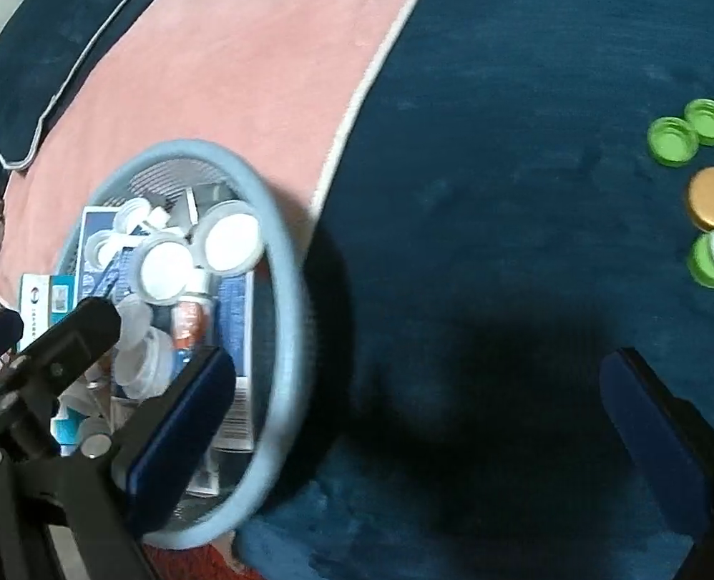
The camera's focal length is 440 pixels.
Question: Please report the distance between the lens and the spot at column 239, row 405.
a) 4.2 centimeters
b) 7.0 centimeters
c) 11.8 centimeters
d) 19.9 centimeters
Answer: d

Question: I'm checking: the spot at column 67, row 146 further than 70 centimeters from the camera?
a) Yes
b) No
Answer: b

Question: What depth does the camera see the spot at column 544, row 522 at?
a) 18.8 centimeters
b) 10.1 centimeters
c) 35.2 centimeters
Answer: a

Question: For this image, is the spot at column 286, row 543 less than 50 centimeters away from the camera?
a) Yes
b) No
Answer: a

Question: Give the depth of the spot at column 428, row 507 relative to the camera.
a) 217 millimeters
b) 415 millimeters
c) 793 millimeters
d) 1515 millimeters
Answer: a

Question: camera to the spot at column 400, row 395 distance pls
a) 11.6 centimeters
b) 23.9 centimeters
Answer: b

